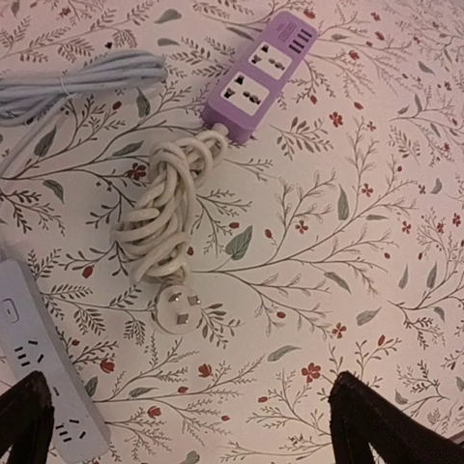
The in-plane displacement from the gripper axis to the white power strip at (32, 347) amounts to 12 centimetres to the left and 9 centimetres down.
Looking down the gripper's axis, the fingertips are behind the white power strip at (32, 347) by 10 centimetres.
